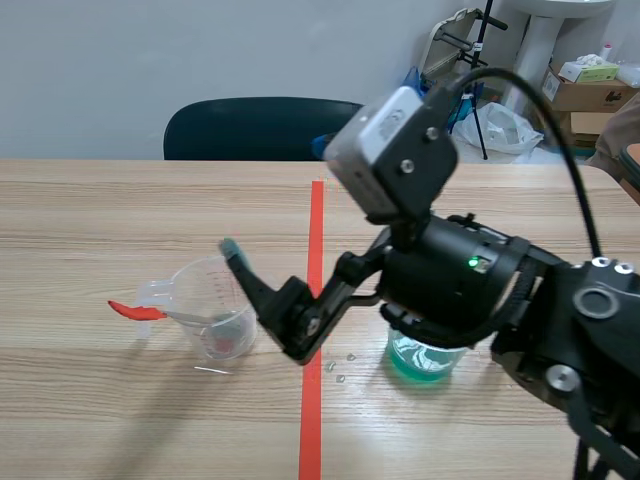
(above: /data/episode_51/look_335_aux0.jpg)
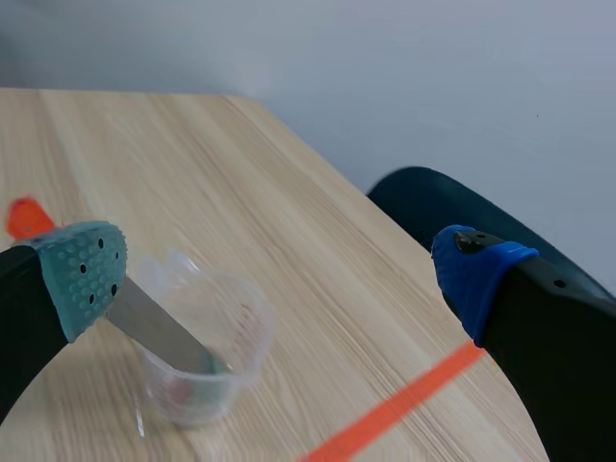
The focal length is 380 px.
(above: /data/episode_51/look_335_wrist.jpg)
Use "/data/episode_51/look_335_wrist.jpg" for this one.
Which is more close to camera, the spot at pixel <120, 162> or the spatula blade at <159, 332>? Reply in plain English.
The spot at pixel <120, 162> and the spatula blade at <159, 332> differ in depth, and the closer of them is the spatula blade at <159, 332>.
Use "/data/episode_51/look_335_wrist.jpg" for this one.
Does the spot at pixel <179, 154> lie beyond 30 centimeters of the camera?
Yep.
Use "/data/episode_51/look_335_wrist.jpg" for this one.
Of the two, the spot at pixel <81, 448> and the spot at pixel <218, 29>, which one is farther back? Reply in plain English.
Checking the spot at pixel <81, 448> against the spot at pixel <218, 29>, the farther from the camera turns out to be the spot at pixel <218, 29>.
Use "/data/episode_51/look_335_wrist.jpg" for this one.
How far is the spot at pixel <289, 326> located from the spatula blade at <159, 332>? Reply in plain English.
The segment joining the spot at pixel <289, 326> and the spatula blade at <159, 332> has a length of 15.4 centimeters.
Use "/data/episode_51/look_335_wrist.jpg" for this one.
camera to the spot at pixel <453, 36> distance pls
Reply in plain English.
In camera coordinates, the spot at pixel <453, 36> has a depth of 73.9 centimeters.
